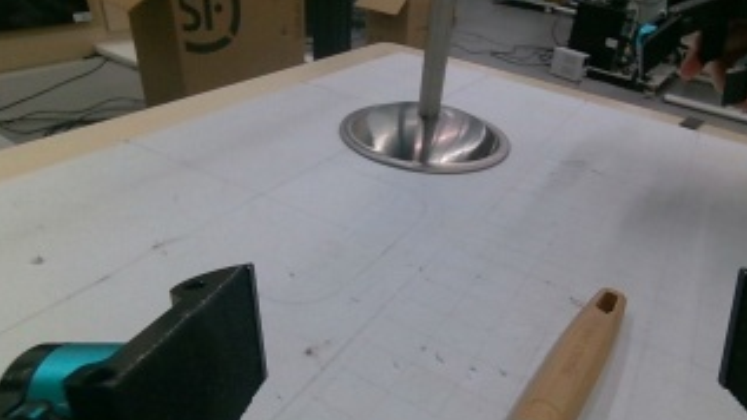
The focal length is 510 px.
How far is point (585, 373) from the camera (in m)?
0.220
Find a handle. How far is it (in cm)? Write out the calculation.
Position in the image: (552, 397)
Edges: (546, 358), (594, 384)
Span in pixels = √((594 - 546)² + (384 - 358)²) = 55 px
True span ≈ 2.3 cm
Depth = focal length × true span / span in pixels = 510 × 2.3 / 55 = 21.3 cm
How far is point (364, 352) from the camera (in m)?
0.236
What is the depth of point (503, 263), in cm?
30.9
